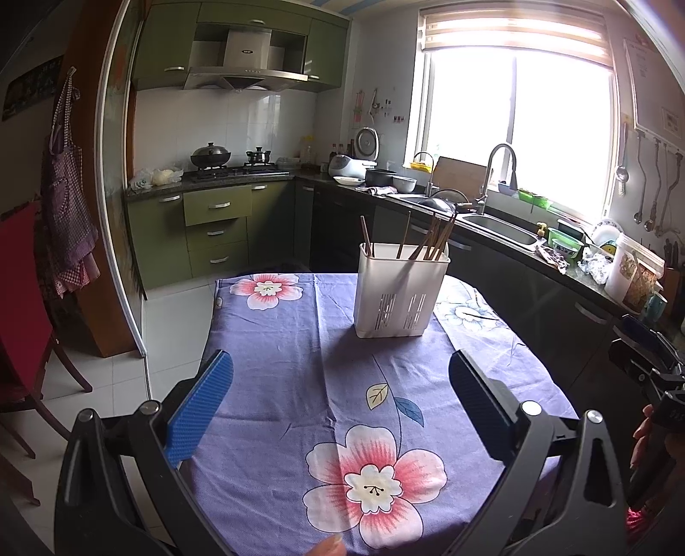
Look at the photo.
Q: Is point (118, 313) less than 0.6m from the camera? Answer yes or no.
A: no
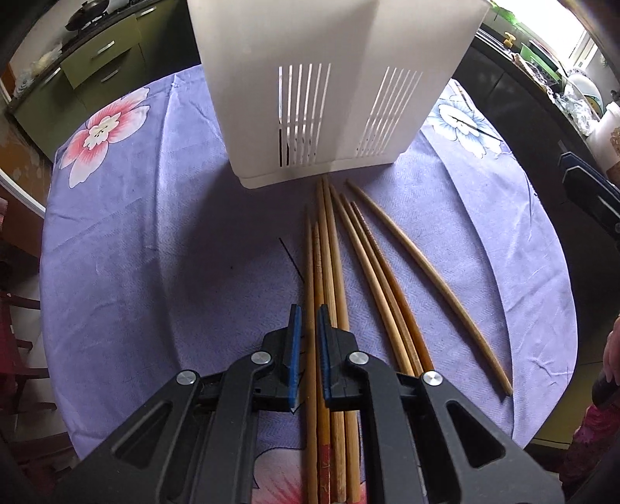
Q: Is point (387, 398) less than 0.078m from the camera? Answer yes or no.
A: yes
